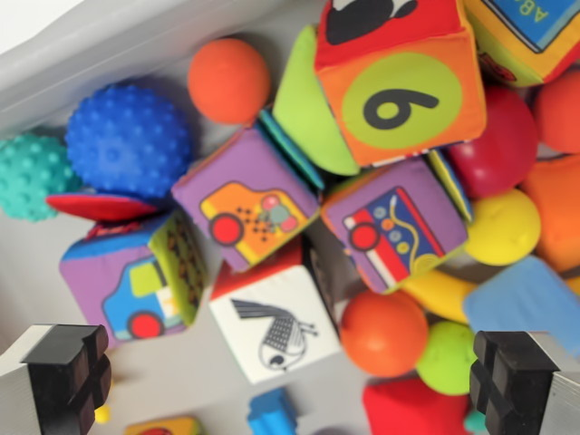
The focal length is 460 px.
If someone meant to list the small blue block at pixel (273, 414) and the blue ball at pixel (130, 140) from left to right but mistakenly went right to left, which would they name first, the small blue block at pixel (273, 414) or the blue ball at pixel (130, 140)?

The small blue block

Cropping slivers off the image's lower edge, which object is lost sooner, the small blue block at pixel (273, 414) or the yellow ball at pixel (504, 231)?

The small blue block

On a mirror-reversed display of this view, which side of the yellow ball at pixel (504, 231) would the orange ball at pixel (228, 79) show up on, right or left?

Right

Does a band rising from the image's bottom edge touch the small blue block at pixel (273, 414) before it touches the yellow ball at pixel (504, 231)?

Yes

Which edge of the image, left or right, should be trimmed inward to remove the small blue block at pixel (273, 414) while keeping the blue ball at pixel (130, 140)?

Right

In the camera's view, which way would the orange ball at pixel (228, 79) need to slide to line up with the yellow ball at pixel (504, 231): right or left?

Right

